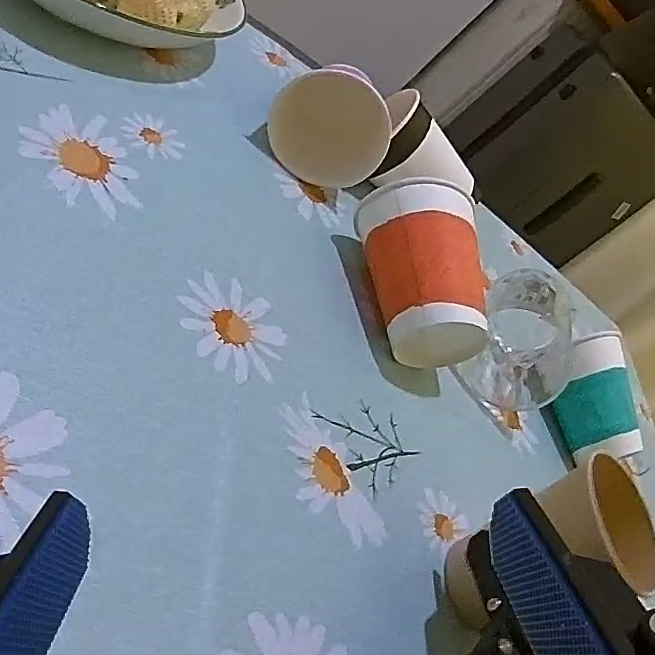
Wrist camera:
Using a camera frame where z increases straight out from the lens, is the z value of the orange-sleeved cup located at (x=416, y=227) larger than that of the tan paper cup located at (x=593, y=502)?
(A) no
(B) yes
(B) yes
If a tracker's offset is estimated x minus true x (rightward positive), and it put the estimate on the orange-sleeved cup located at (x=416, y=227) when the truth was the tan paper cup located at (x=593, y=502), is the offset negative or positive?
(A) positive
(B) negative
(B) negative
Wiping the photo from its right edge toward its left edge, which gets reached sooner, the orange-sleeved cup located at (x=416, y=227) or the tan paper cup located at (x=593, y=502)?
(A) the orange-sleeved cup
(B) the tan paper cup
(B) the tan paper cup
